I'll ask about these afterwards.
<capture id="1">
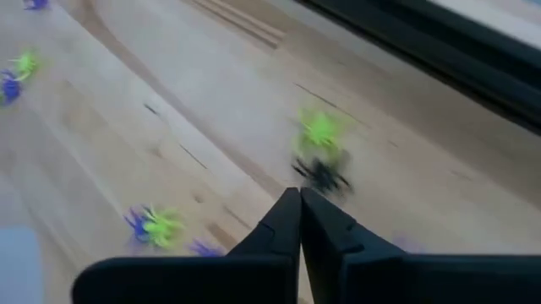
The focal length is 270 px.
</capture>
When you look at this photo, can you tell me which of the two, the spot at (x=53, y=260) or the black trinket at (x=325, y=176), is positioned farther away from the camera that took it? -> the spot at (x=53, y=260)
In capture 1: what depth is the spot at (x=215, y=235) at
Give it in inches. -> 6.6 inches
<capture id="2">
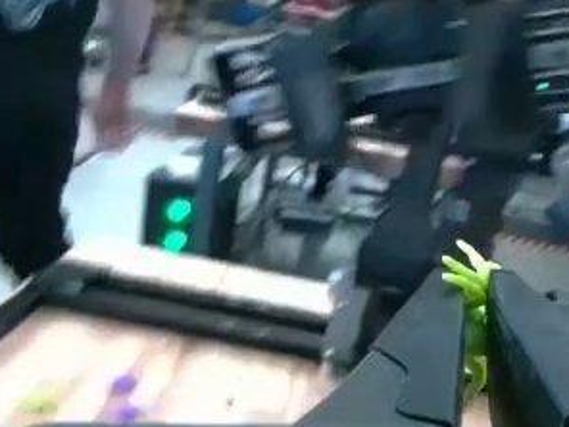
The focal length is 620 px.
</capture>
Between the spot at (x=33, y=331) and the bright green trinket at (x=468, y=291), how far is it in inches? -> 25.9 inches
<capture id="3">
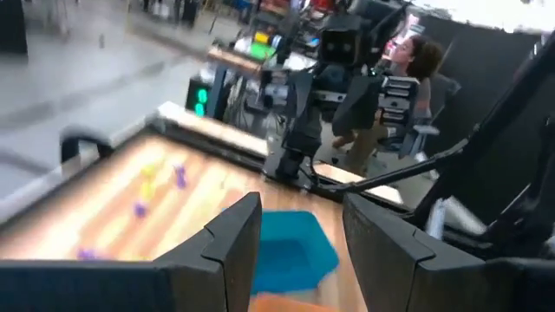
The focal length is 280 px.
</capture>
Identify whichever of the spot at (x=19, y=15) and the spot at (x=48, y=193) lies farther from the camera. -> the spot at (x=19, y=15)
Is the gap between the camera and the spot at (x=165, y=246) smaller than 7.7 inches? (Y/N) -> N
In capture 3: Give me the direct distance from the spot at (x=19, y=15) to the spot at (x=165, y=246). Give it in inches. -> 127.9 inches
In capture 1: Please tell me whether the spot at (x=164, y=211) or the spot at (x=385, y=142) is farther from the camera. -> the spot at (x=164, y=211)
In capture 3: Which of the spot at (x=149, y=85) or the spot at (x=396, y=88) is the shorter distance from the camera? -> the spot at (x=396, y=88)
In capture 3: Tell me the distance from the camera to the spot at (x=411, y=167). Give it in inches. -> 26.1 inches
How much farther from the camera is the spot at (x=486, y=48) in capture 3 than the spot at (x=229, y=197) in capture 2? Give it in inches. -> 39.1 inches
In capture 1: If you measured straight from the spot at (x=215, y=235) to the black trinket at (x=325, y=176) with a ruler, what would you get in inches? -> 3.1 inches
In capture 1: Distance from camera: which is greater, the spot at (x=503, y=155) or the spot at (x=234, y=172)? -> the spot at (x=234, y=172)
